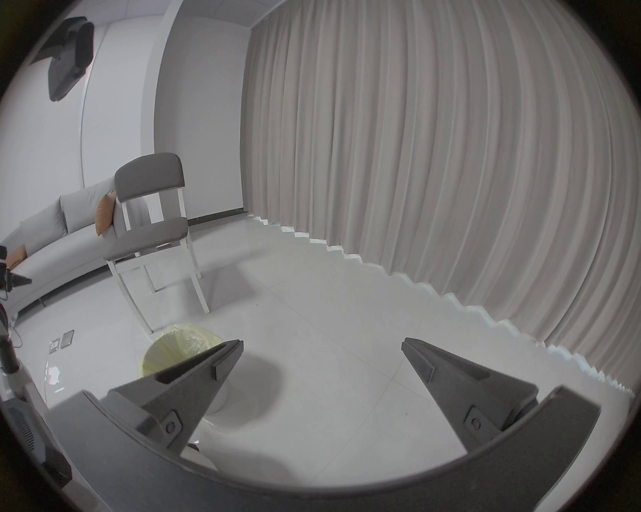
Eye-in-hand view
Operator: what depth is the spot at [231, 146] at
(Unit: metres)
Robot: 1.947 m
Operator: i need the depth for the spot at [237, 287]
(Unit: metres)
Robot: 0.992 m
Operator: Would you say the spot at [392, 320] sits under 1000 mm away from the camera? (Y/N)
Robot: Y
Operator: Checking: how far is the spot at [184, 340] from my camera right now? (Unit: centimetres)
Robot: 41.7 cm
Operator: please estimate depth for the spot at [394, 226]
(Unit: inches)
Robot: 42.4 in
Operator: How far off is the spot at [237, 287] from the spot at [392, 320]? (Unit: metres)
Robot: 0.909 m
